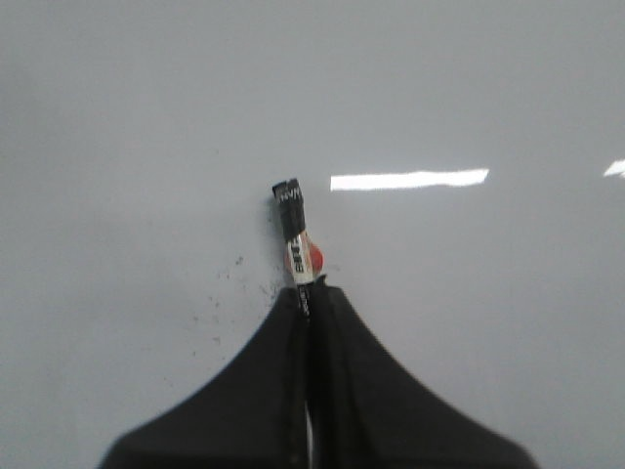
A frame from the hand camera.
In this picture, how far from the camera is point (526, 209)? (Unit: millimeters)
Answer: 391 mm.
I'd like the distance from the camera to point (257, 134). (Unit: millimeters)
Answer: I'd say 382 mm.
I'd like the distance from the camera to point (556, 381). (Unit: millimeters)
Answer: Roughly 395 mm from the viewpoint.
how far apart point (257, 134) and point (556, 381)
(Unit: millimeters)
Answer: It's about 315 mm.
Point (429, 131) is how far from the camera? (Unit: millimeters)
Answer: It's roughly 386 mm from the lens.
